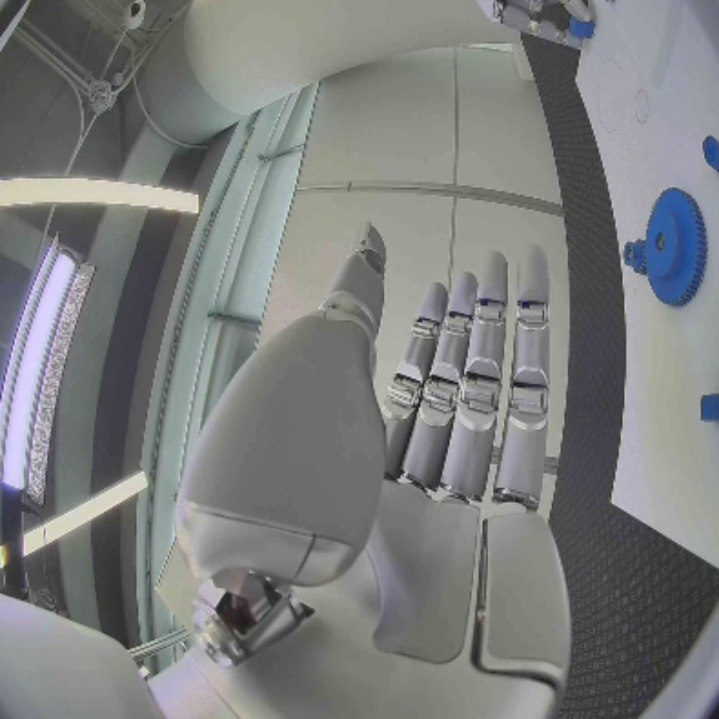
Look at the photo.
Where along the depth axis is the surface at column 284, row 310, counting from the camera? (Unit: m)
1.187
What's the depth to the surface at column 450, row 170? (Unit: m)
1.003
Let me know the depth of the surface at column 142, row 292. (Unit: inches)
53.4
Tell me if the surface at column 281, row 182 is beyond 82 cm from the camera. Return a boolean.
True
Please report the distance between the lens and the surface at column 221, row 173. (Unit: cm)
159.0
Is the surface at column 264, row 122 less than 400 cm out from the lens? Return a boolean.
True
